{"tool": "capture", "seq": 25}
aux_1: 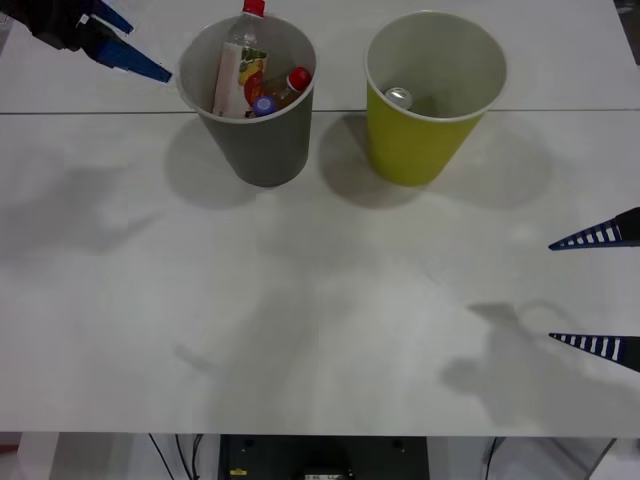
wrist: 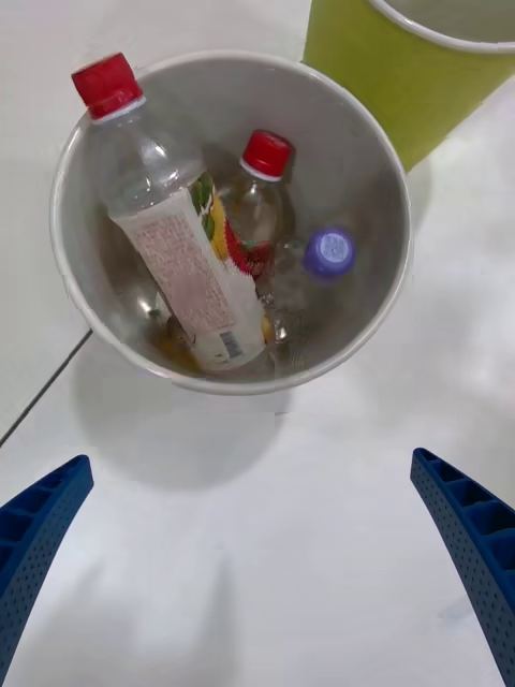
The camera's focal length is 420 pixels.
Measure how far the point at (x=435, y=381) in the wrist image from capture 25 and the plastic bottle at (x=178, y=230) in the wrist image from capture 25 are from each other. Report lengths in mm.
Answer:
356
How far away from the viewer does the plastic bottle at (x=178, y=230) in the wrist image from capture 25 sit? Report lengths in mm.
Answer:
246
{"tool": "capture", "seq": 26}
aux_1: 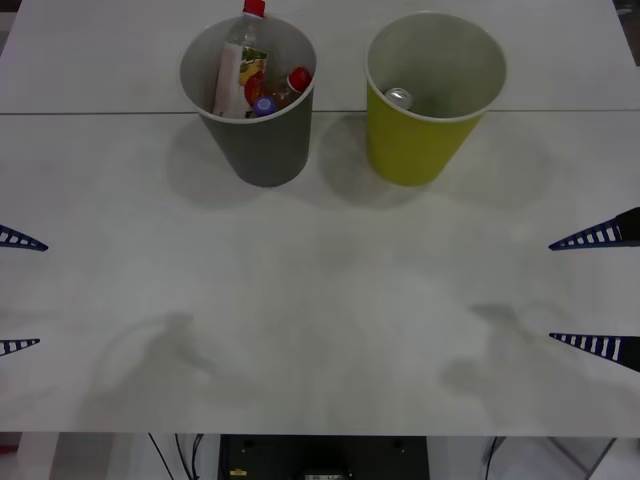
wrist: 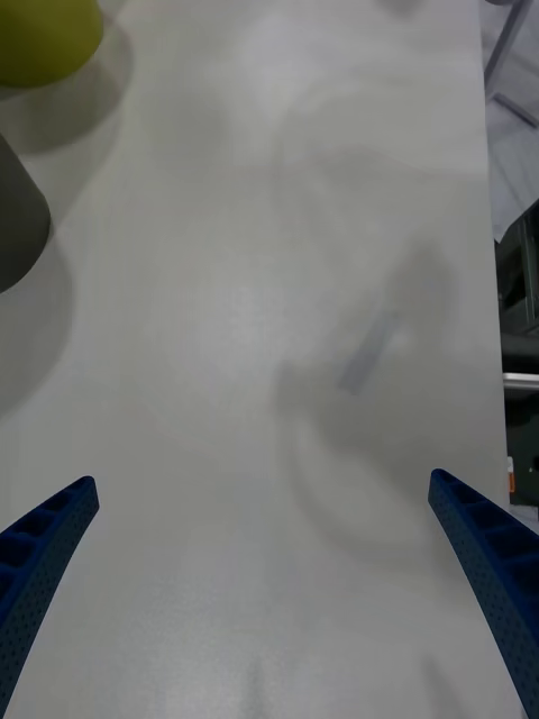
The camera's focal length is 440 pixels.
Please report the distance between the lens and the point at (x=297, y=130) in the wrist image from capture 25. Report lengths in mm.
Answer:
296
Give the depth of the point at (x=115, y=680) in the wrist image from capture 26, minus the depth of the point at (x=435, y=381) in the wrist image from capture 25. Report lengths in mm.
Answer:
-153
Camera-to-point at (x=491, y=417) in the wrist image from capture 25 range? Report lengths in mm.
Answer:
478
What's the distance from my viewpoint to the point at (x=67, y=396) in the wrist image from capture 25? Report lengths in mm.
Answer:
435
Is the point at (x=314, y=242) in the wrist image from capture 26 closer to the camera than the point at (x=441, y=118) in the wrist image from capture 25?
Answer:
No.
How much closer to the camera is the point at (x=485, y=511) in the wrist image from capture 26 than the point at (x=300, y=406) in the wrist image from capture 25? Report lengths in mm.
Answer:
341
